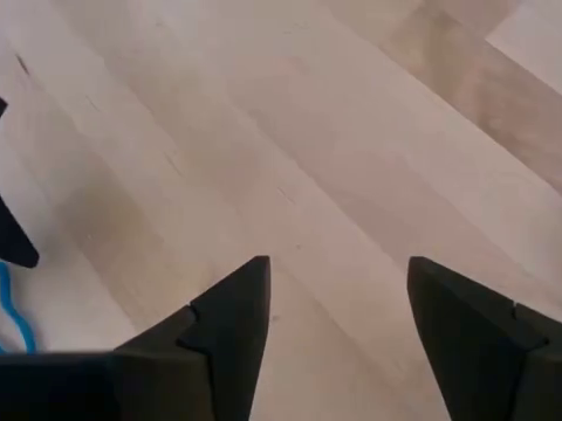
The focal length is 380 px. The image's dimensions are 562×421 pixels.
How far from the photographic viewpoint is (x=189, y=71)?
0.909ft

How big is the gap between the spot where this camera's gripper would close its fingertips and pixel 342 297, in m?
0.112

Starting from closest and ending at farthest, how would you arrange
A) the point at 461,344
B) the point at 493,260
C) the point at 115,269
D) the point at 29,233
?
1. the point at 461,344
2. the point at 493,260
3. the point at 115,269
4. the point at 29,233

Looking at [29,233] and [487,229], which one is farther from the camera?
[29,233]

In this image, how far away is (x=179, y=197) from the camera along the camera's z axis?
254 mm

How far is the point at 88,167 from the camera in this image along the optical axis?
0.277m

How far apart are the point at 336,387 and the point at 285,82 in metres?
0.192

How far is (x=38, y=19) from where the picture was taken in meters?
0.325

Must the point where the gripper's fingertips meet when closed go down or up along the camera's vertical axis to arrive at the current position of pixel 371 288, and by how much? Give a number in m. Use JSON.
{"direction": "down", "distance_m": 0.026}

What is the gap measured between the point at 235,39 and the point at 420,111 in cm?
14.1

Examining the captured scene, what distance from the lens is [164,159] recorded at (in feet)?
0.866

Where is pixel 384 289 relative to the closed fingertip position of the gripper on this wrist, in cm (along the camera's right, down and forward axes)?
(4.0, 2.6, 10.2)

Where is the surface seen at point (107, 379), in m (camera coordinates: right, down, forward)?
(-0.016, 0.016, 0.036)

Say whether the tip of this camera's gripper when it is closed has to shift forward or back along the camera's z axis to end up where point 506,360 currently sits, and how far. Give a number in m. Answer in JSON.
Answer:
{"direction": "back", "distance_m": 0.047}

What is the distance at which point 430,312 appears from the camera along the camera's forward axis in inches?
3.54

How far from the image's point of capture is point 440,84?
0.231 meters

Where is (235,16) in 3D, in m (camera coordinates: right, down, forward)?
(-0.032, -0.142, 0.280)

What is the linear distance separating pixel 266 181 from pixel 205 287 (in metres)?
0.075

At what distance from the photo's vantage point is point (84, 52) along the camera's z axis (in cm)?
30.4

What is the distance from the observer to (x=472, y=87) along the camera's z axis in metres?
0.225

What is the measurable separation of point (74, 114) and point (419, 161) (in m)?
0.249

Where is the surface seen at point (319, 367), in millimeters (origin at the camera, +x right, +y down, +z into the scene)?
(21, 87, 208)

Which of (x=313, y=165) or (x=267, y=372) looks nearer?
(x=267, y=372)

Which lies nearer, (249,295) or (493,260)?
(249,295)

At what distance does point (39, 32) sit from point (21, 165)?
0.380 feet

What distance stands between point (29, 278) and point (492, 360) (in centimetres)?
28.7

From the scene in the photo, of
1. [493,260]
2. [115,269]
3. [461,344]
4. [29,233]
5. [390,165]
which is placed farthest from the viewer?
[29,233]
